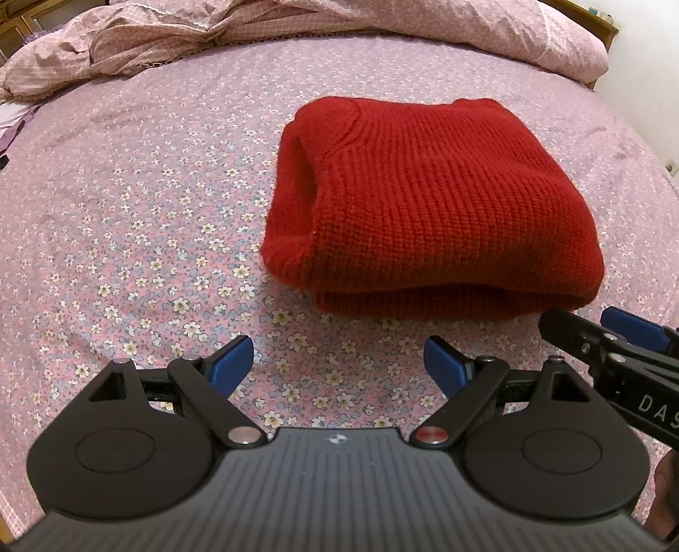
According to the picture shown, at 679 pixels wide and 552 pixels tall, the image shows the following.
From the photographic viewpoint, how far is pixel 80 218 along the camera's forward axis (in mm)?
239

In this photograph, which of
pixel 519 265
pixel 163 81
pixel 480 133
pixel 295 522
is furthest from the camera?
pixel 163 81

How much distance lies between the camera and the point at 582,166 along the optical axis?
326mm

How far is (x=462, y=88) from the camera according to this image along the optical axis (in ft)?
1.41

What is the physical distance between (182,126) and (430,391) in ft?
1.24

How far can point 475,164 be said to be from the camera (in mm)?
161

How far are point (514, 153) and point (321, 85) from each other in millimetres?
324

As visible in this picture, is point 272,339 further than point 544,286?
Yes

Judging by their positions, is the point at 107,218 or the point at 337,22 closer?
the point at 107,218

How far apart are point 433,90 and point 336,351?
419 mm

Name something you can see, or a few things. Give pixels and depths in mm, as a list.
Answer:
- flowered pink bedsheet (141, 221): 238 mm
- red knitted garment (428, 204): 143 mm

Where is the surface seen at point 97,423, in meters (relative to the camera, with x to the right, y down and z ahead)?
(-0.057, 0.037, 0.052)

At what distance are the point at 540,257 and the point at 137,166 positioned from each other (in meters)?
0.37

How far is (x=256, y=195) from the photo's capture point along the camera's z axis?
26.0cm

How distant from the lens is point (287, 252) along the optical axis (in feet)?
0.48

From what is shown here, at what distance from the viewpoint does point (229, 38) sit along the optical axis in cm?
50.6

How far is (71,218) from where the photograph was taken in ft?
0.78

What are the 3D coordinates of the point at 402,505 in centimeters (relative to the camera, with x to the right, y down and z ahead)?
(1.1, 4.0, 4.1)
